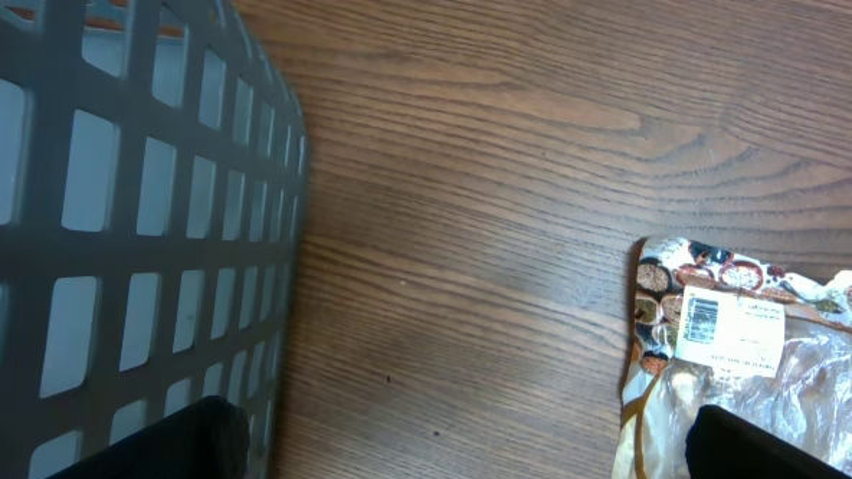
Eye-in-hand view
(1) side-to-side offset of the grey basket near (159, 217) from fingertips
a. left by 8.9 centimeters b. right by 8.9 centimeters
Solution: a
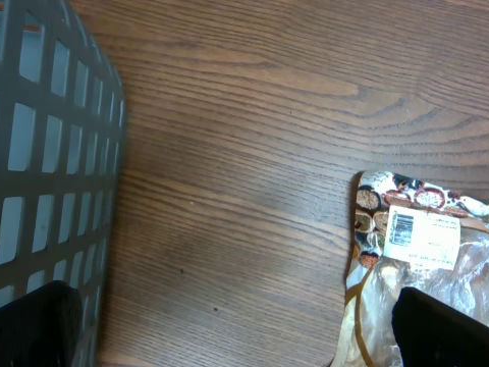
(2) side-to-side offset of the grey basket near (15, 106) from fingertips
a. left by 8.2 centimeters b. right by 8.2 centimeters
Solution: a
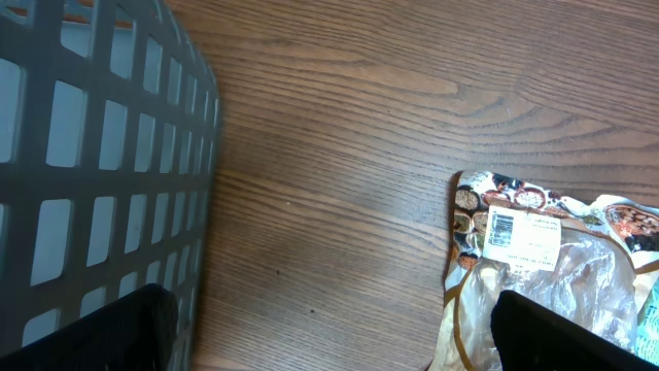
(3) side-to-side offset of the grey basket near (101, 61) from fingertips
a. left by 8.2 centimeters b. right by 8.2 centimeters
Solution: a
